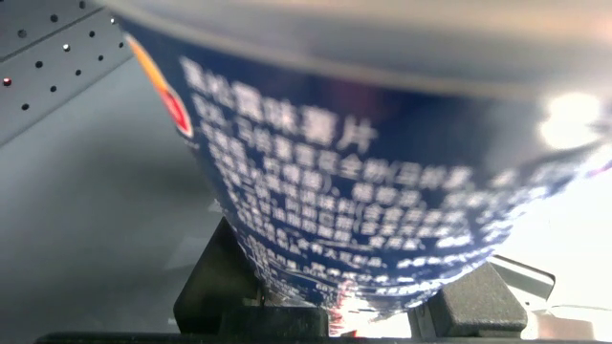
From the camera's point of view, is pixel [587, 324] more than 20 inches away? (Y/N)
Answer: N
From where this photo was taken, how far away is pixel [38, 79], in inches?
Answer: Around 8.7 inches.
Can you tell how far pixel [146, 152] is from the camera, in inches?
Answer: Roughly 10.1 inches.
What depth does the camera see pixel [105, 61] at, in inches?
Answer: Around 10.4 inches.
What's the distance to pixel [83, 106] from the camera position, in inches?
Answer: 10.0 inches or so.
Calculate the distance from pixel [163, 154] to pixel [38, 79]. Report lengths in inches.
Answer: Roughly 3.8 inches.
